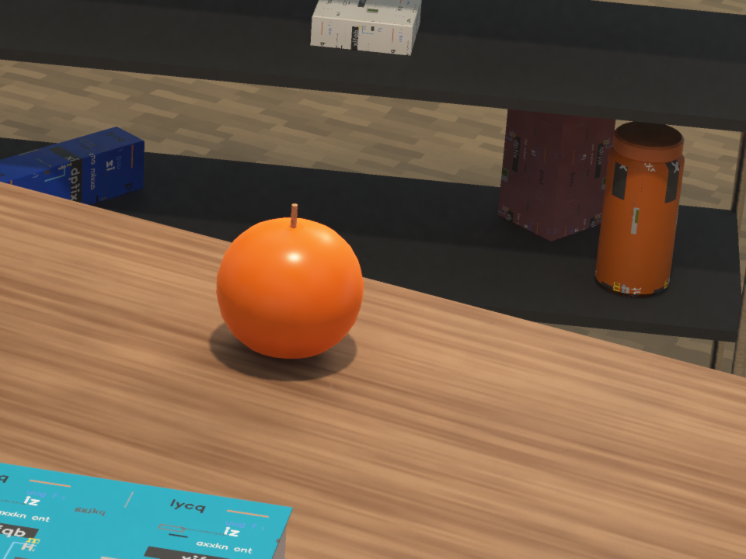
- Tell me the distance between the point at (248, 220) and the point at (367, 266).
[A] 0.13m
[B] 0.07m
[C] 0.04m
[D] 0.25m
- A
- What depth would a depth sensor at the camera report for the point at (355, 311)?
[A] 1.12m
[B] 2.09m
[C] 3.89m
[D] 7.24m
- A
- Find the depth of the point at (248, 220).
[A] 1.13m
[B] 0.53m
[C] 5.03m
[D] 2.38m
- D
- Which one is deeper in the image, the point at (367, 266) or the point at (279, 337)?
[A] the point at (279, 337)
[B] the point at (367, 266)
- B
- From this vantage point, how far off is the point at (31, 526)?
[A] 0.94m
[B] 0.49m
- A
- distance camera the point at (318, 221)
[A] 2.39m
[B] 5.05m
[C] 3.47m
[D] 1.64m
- A
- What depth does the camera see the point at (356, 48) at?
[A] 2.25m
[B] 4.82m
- A
